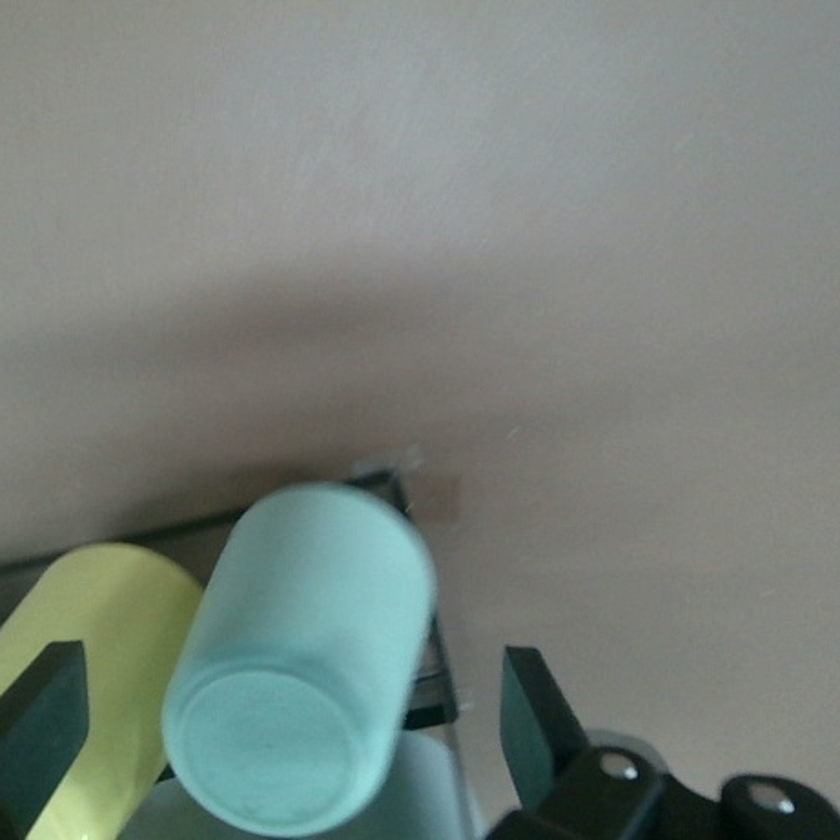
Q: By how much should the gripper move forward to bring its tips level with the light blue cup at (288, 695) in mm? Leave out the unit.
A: 6
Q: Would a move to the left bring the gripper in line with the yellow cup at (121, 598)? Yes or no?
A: Yes.
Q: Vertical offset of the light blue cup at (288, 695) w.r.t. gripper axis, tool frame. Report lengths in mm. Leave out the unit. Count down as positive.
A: 11
